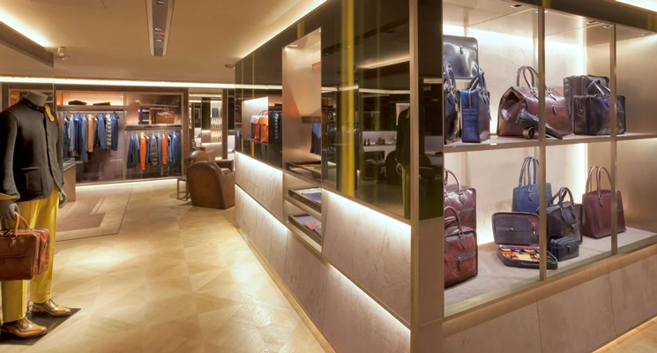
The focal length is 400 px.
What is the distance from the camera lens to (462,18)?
2357mm

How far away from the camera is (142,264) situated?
4496 millimetres

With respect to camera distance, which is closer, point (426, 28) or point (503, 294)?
point (426, 28)

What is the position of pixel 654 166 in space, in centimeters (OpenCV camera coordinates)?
(255, -8, 312)

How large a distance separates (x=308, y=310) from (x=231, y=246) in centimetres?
229

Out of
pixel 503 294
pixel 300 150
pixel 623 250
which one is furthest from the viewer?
pixel 300 150

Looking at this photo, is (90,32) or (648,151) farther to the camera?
(90,32)

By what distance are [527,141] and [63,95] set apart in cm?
1201

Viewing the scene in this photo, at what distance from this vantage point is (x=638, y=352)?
2.61 metres

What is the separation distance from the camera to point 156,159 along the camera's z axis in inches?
447

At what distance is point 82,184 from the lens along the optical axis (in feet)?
34.9

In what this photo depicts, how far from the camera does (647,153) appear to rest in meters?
3.15

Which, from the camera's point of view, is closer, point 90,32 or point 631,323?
point 631,323

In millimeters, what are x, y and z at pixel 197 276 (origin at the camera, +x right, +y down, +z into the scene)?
(-1345, 1032, 4109)

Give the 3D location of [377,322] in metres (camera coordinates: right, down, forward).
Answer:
(0.26, 0.77, 2.11)

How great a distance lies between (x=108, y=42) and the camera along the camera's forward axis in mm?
4852

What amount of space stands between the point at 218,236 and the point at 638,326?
4.69m

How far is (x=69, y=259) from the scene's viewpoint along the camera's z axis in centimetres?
466

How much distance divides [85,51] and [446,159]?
17.1ft

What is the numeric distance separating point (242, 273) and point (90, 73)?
6.26m

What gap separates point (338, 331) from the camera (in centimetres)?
256

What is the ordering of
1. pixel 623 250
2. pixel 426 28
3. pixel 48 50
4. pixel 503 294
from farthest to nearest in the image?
pixel 48 50 → pixel 623 250 → pixel 503 294 → pixel 426 28

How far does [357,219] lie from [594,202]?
6.28 ft
